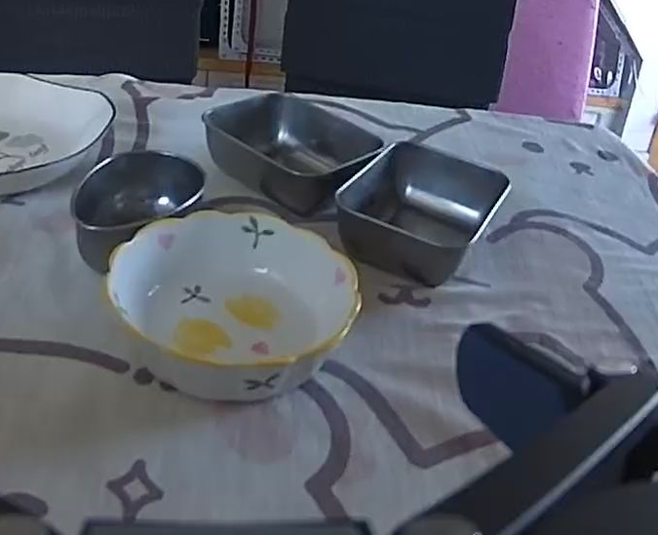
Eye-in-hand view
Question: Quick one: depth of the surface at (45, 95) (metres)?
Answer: 0.640 m

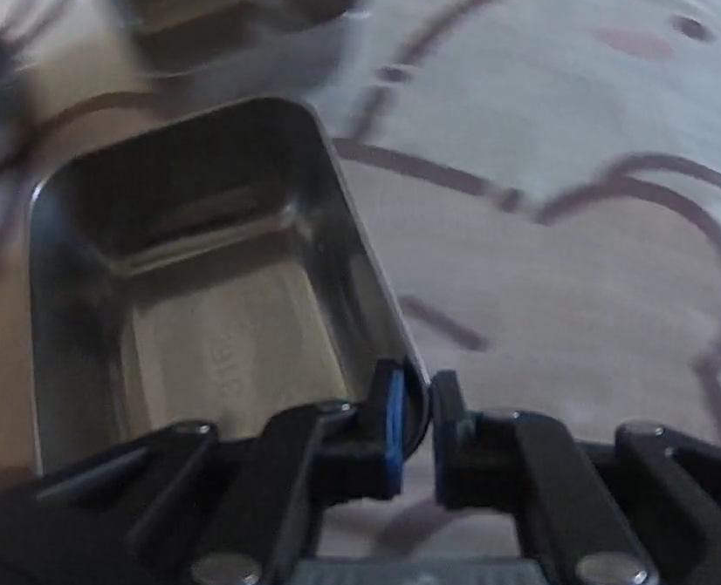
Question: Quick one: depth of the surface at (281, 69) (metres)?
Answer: 0.262 m

